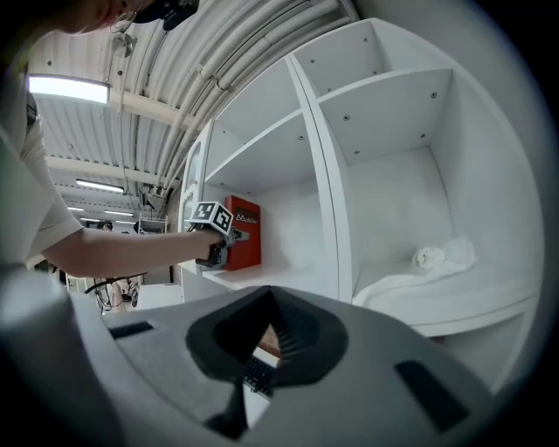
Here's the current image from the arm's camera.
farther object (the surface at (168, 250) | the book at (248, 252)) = book at (248, 252)
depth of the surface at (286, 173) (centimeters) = 40.5
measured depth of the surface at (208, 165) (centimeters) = 44.0
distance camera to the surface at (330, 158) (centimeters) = 15.5
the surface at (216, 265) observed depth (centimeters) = 32.3
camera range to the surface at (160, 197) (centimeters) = 246.1
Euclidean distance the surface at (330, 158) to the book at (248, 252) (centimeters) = 41.3
